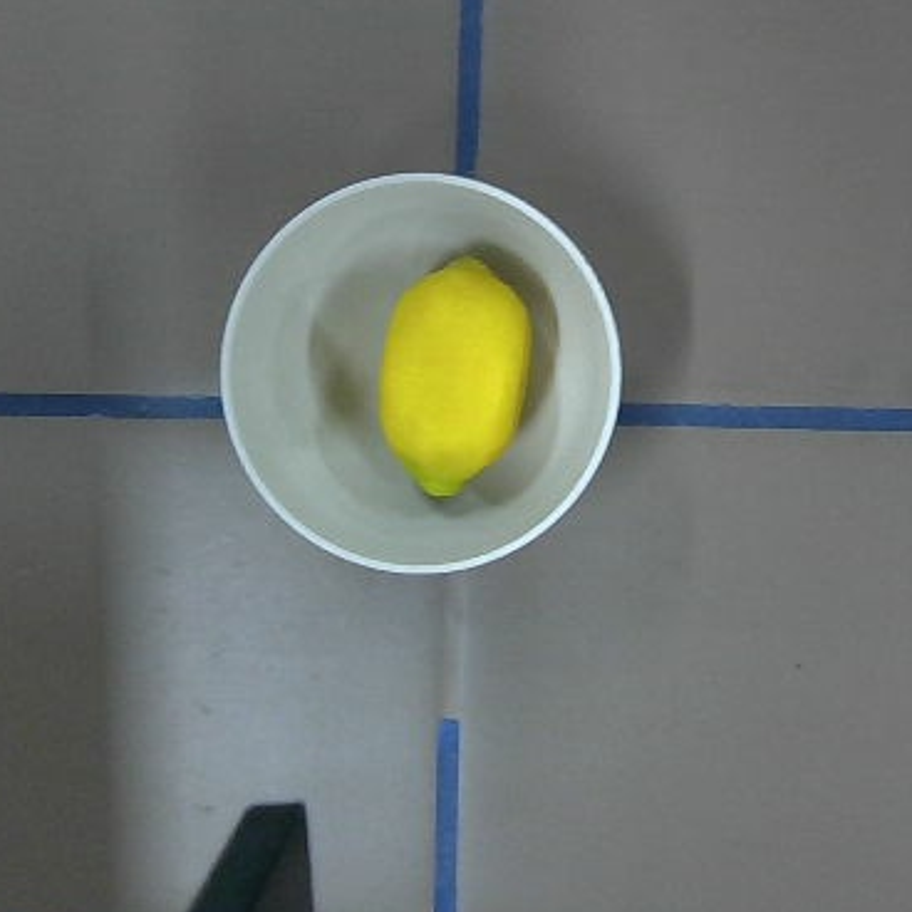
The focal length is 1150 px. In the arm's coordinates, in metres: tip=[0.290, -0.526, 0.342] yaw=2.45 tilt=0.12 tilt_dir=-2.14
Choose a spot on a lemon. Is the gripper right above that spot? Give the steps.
Lemon: at (454, 363)
Where the gripper would land: (611, 541)
Gap right in the image ≈ -0.060 m
Gap up in the image ≈ 0.077 m
Image right, in the arm's axes = (cos(yaw), sin(yaw)) = (cos(2.45), sin(2.45)) = (-0.770, 0.638)
Image up, in the arm's axes = (-sin(yaw), cos(yaw)) = (-0.638, -0.770)
Move = gap right × image right + gap up × image up = -0.060 × (-0.770, 0.638) + 0.077 × (-0.638, -0.770) = (-0.003, -0.098) m
Target = tip + move = (0.290, -0.526) + (-0.003, -0.098) = (0.287, -0.624) m
Distance to move = √((-0.003)² + (-0.098)²) = 0.098 m
Lined up (within 0.02 m)? 0.098 ≥ 0.02, so no
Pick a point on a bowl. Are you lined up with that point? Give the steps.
Bowl: at (318, 296)
Where the gripper would land: (611, 541)
Gap right in the image ≈ -0.117 m
Gap up in the image ≈ 0.105 m
Image right, in the arm's axes = (cos(yaw), sin(yaw)) = (cos(2.45), sin(2.45)) = (-0.770, 0.638)
Image up, in the arm's axes = (-sin(yaw), cos(yaw)) = (-0.638, -0.770)
Move = gap right × image right + gap up × image up = -0.117 × (-0.770, 0.638) + 0.105 × (-0.638, -0.770) = (0.023, -0.155) m
Target = tip + move = (0.290, -0.526) + (0.023, -0.155) = (0.313, -0.681) m
Distance to move = √(0.023² + (-0.155)²) = 0.157 m
Lined up (within 0.02 m)? 0.157 ≥ 0.02, so no
